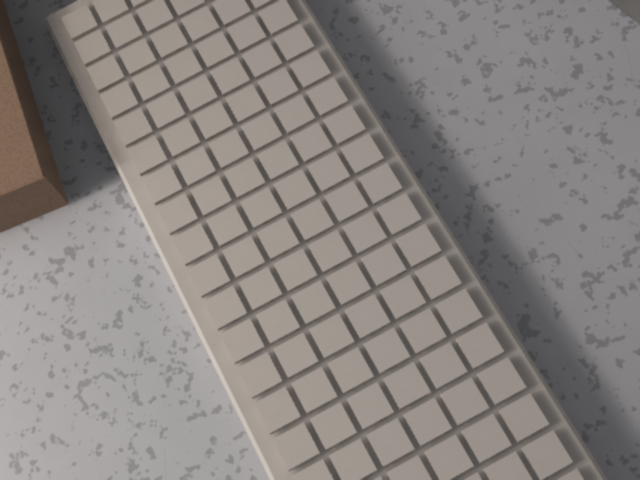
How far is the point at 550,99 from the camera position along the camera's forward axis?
0.56m

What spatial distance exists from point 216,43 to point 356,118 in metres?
0.09

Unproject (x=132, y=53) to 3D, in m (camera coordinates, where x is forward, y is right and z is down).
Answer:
(0.582, -0.100, -0.100)

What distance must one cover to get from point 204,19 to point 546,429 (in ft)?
0.92

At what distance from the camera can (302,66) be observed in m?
0.56

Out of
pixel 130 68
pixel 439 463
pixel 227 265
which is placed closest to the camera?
pixel 439 463

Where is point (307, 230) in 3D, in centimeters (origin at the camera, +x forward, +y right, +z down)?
(52.8, -0.6, -0.5)

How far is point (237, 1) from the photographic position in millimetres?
585

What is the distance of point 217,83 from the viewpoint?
22.32 inches

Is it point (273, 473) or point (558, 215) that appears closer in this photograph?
point (273, 473)

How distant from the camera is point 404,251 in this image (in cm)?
51.7

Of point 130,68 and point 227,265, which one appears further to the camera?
point 130,68

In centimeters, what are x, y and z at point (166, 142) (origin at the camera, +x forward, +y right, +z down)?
(55.8, -7.9, -5.0)

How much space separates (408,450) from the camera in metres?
0.48

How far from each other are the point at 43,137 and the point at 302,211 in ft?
0.50

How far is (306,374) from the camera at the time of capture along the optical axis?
504 mm

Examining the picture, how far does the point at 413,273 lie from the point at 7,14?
28.7 centimetres

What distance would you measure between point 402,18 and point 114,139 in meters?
0.17

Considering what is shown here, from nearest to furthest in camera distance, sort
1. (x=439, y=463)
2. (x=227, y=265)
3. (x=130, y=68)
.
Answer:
(x=439, y=463) → (x=227, y=265) → (x=130, y=68)

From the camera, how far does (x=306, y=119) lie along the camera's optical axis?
21.71 inches

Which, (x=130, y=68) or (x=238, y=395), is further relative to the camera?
(x=130, y=68)

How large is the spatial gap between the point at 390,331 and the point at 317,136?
4.31 inches

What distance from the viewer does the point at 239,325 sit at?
0.52 metres
